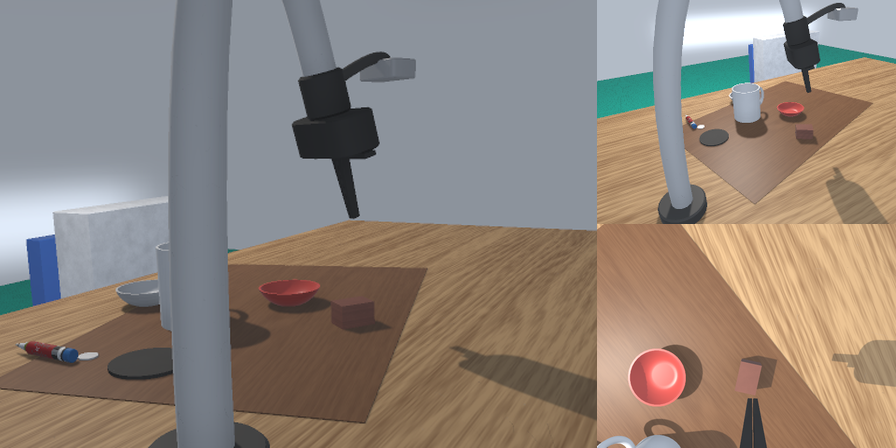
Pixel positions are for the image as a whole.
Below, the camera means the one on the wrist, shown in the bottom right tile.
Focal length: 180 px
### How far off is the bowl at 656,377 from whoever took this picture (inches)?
11.8 inches

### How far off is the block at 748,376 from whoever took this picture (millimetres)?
272 millimetres

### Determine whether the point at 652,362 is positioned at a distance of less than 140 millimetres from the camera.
nope

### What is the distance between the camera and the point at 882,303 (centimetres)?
29.7 centimetres

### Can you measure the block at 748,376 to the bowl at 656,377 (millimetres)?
152 millimetres

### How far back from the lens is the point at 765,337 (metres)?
0.300 metres

